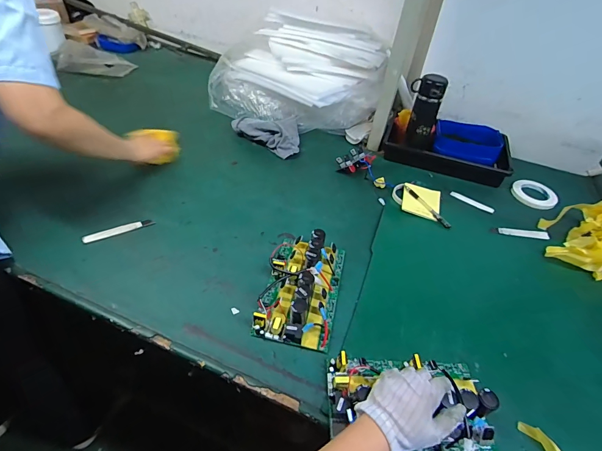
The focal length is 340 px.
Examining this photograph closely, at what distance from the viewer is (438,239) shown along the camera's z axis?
32.09 inches

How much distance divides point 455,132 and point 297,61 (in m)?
0.57

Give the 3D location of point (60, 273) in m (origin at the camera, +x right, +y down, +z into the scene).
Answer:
(-0.465, 0.092, 0.663)

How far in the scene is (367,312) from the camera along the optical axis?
2.169ft

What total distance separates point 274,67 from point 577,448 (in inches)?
46.10

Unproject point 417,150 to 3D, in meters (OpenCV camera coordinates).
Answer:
(0.352, -0.226, 1.024)

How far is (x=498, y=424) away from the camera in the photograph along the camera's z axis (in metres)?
0.52

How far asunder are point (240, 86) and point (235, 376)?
1001 mm

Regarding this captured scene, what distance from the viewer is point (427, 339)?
62.3cm

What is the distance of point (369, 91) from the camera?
1.13 m

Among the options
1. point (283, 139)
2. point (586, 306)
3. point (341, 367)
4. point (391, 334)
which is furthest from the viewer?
point (283, 139)

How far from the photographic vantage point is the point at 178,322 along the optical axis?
0.61 meters

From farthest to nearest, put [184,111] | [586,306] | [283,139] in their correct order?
[184,111] > [283,139] > [586,306]

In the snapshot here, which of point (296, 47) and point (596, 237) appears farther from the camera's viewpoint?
point (296, 47)

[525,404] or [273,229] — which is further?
[273,229]

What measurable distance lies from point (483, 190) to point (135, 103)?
1.17m

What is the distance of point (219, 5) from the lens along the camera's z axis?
4.813 ft

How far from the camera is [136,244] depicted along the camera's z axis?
2.424 ft

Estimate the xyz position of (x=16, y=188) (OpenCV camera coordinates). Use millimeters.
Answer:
(-719, -95, 867)

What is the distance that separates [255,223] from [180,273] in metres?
0.21

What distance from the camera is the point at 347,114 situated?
1092mm

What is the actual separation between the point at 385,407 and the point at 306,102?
2.812 feet

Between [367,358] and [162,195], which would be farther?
[162,195]
